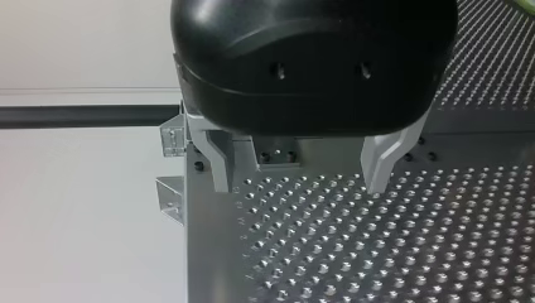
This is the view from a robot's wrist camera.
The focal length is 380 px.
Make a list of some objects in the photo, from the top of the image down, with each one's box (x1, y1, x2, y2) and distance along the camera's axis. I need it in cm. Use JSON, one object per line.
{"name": "black bar", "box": [0, 105, 180, 129], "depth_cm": 52.2}
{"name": "small metal bracket", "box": [160, 115, 184, 158], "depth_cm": 48.3}
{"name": "small metal bracket", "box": [251, 136, 300, 170], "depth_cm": 42.9}
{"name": "small metal bracket", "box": [156, 177, 184, 225], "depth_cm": 40.8}

